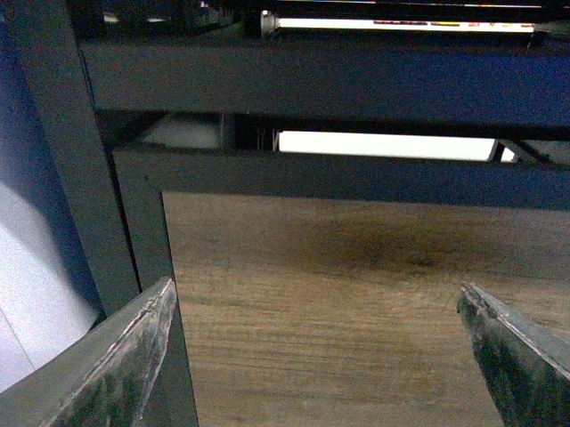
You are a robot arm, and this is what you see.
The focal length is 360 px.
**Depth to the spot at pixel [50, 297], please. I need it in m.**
0.275 metres

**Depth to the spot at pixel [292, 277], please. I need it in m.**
0.248 metres

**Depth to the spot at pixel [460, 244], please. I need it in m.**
0.219 metres

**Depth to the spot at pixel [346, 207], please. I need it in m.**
0.213 metres

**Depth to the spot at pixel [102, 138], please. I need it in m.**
0.198 metres

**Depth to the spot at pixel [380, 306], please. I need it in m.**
0.255 metres

